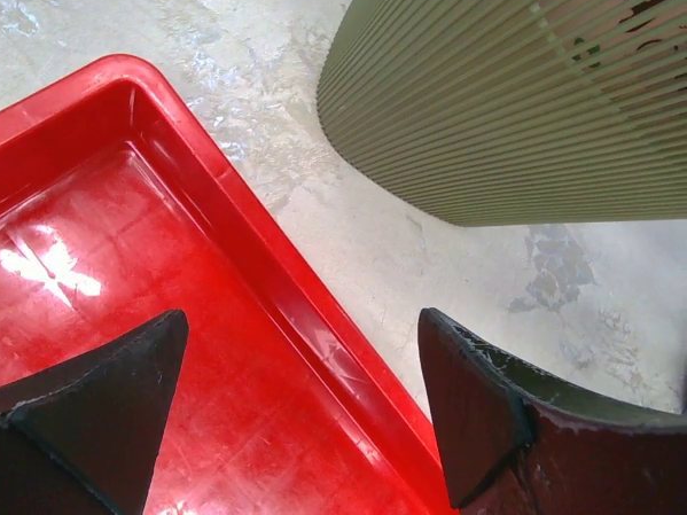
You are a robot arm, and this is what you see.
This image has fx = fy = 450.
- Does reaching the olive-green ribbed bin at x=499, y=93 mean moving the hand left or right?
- Right
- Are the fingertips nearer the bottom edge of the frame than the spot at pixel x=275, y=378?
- No
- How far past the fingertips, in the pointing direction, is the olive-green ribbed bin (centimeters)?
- Around 10.2cm
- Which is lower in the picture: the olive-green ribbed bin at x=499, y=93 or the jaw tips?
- The jaw tips
